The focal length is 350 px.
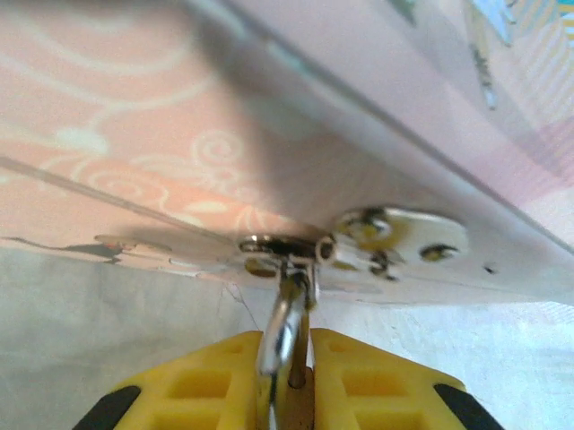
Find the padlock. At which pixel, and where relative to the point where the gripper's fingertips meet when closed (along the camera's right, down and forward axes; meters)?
(280, 335), offset (-0.001, -0.013, -0.027)

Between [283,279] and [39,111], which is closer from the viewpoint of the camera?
[39,111]

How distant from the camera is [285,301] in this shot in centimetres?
6.9

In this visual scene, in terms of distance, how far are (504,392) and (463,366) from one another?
5.7 centimetres

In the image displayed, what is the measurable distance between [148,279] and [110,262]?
0.011m

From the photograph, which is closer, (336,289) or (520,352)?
(336,289)

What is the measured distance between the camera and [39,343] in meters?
0.078

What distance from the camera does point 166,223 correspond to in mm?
65

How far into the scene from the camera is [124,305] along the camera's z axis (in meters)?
0.091

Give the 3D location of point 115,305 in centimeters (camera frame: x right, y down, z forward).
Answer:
(-4.3, 2.3, 8.9)

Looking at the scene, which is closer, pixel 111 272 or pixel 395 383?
pixel 395 383

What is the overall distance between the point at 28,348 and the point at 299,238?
0.211ft

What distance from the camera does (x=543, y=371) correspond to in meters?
0.280

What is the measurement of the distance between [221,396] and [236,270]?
0.034 m

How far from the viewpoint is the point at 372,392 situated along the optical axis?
2.78 inches

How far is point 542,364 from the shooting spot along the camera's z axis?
0.926ft

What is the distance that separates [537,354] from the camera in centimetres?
28.1

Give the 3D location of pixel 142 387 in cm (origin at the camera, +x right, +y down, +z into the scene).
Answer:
(-2.5, 3.1, 6.3)

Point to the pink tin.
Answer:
(134,134)
